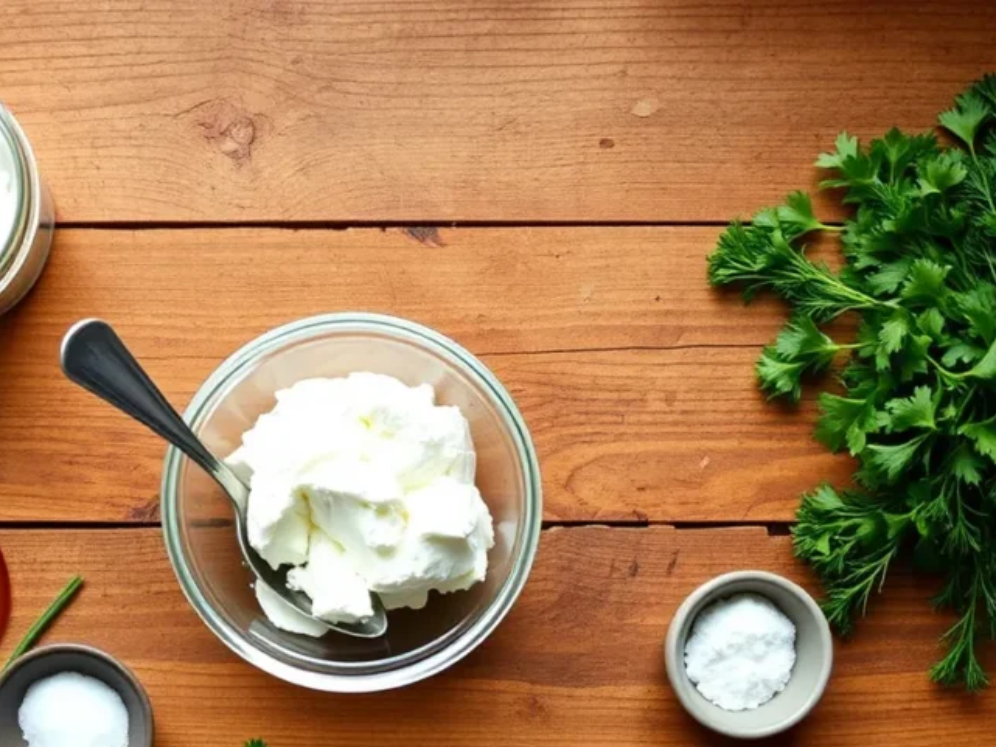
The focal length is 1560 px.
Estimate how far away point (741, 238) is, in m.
0.61
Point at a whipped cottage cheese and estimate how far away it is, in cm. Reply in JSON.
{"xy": [362, 496], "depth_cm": 53.5}
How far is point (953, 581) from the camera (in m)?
0.61
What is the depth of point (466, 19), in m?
0.62
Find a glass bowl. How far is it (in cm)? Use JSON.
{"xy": [215, 514], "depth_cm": 59.5}
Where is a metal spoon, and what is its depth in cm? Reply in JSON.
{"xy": [156, 412], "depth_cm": 53.5}
